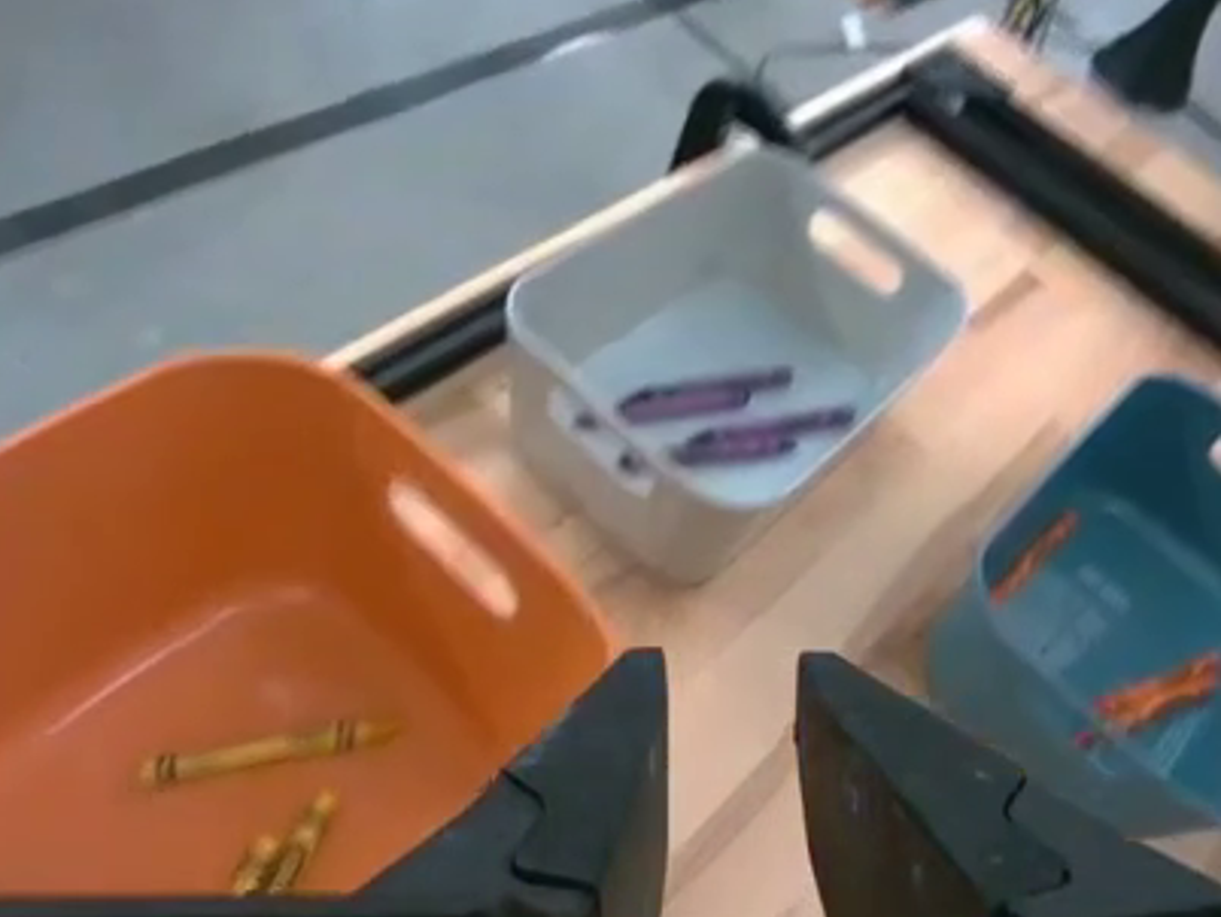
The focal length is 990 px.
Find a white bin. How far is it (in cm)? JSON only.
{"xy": [748, 280], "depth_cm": 53.9}
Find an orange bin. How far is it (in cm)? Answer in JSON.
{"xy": [208, 572], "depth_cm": 36.4}
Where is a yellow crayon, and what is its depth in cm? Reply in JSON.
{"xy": [350, 736], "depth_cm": 36.5}
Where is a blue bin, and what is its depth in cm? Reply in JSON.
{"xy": [1195, 572], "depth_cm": 50.3}
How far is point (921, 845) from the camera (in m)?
0.07
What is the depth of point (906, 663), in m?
0.44
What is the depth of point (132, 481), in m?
0.31
